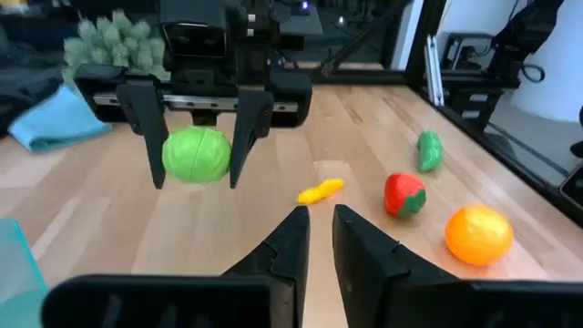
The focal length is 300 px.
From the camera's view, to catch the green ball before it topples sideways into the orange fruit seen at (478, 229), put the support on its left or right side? Right
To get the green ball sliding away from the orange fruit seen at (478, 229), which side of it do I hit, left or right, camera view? Right
